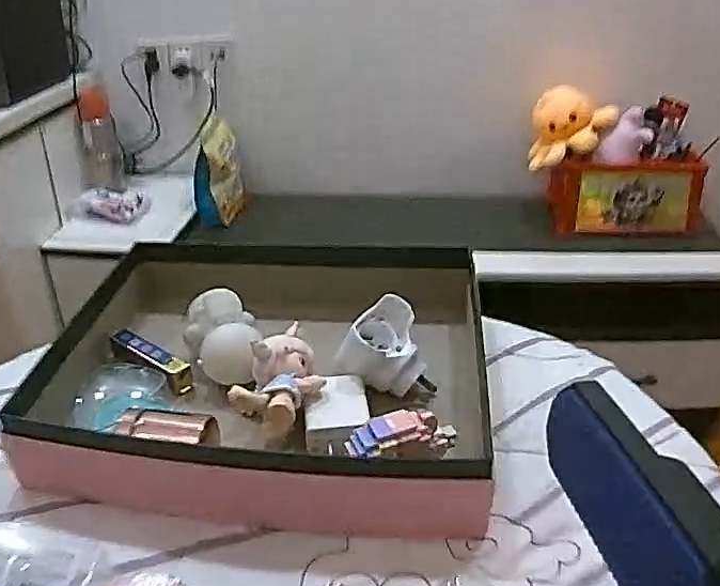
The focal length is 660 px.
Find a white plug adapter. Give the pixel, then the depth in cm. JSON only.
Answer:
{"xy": [388, 343], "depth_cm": 42.2}

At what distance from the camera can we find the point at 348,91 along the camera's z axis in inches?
55.36

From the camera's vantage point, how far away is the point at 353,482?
12.45 inches

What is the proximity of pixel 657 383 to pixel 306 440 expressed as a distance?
1.078m

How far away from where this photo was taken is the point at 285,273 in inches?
20.31

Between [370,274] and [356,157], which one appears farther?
[356,157]

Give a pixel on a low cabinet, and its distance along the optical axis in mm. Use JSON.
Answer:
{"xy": [495, 238], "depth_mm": 1299}

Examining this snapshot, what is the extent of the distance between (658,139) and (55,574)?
133.6cm

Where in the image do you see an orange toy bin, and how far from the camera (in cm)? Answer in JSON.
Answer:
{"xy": [627, 196], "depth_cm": 124.4}

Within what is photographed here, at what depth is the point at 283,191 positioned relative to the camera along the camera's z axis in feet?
5.060

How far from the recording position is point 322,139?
1.470m

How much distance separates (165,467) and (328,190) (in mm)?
1250

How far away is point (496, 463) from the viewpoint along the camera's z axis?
37.6cm

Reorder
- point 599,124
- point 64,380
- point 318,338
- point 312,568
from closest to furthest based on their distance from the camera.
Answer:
point 312,568 < point 64,380 < point 318,338 < point 599,124

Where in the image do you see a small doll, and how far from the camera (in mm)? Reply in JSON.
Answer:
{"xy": [281, 378], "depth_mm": 390}

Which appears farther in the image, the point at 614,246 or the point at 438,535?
the point at 614,246

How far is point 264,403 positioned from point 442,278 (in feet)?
0.633

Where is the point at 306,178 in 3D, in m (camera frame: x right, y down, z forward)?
(-0.125, -0.267, 1.523)

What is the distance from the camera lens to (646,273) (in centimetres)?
115.1

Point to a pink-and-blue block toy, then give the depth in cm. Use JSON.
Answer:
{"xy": [393, 430], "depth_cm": 33.3}

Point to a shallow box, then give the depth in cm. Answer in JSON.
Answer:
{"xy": [249, 488], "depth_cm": 32.5}

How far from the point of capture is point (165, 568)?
0.312 m

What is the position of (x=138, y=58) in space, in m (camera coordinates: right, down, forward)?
(-0.513, -0.543, 1.407)
